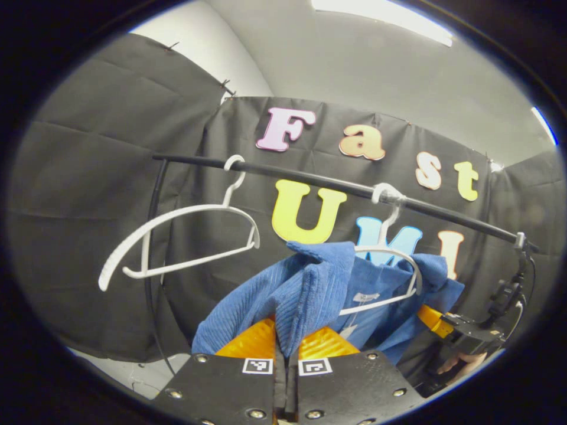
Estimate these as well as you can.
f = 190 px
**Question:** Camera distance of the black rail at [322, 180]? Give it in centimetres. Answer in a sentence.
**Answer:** By my estimate, the black rail at [322, 180] is 25.9cm from the camera.

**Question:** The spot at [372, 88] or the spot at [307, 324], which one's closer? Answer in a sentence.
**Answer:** Of the two, the spot at [307, 324] and the spot at [372, 88], the one nearest the camera is the spot at [307, 324].

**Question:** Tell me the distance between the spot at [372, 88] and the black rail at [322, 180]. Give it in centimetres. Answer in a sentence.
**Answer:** A straight line from the spot at [372, 88] to the black rail at [322, 180] would be 251.2cm long.

